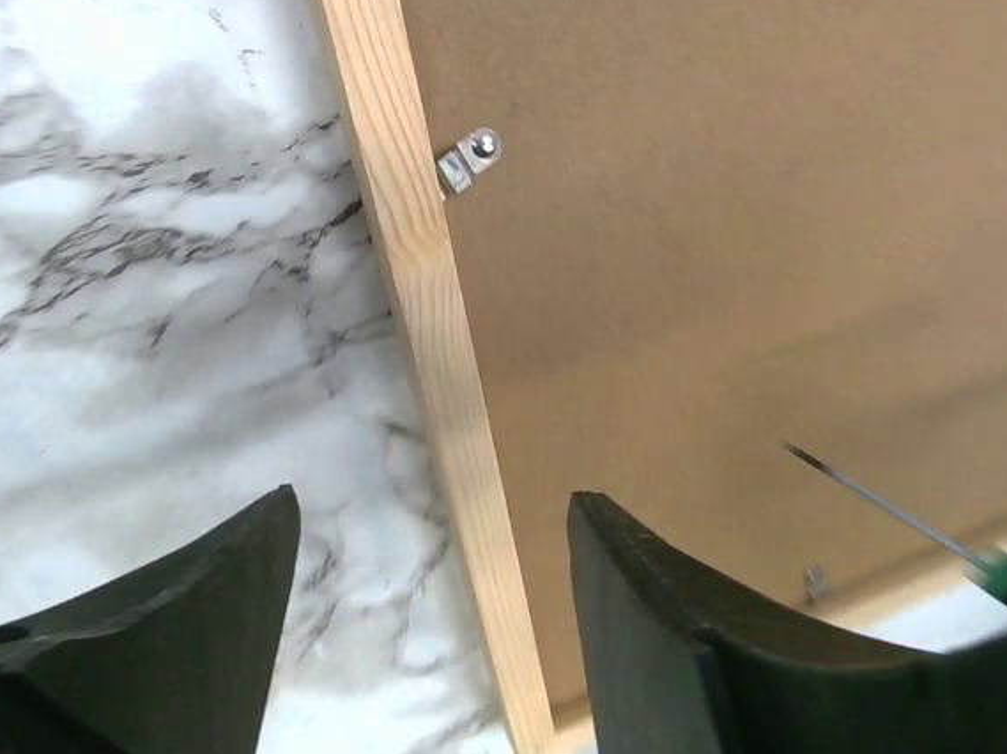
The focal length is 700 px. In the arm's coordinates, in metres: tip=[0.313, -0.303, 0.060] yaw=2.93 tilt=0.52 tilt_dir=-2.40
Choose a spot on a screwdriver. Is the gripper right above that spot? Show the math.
Screwdriver: at (1000, 574)
Where the gripper would land: (392, 420)
Error right in the image ≈ 0.118 m
Error up in the image ≈ -0.017 m
Image right, in the arm's axes = (cos(yaw), sin(yaw)) = (cos(2.93), sin(2.93)) = (-0.978, 0.210)
Image up, in the arm's axes = (-sin(yaw), cos(yaw)) = (-0.210, -0.978)
Move = error right * image right + error up * image up = 0.118 * (-0.978, 0.210) + (-0.017) * (-0.210, -0.978) = (-0.112, 0.041) m
Goal = tip + move = (0.313, -0.303) + (-0.112, 0.041) = (0.201, -0.262) m
Length of the move = sqrt((-0.112)^2 + 0.041^2) = 0.119 m
Lined up (within 0.02 m)? 0.119 >= 0.02, so no
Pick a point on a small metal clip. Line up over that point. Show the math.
Small metal clip: at (473, 156)
Where the gripper would land: (392, 420)
Error right in the image ≈ 0.019 m
Error up in the image ≈ 0.069 m
Image right, in the arm's axes = (cos(yaw), sin(yaw)) = (cos(2.93), sin(2.93)) = (-0.978, 0.210)
Image up, in the arm's axes = (-sin(yaw), cos(yaw)) = (-0.210, -0.978)
Move = error right * image right + error up * image up = 0.019 * (-0.978, 0.210) + 0.069 * (-0.210, -0.978) = (-0.033, -0.063) m
Goal = tip + move = (0.313, -0.303) + (-0.033, -0.063) = (0.280, -0.366) m
Length of the move = sqrt((-0.033)^2 + (-0.063)^2) = 0.071 m
Lined up before the move (within 0.02 m)? 0.071 >= 0.02, so no
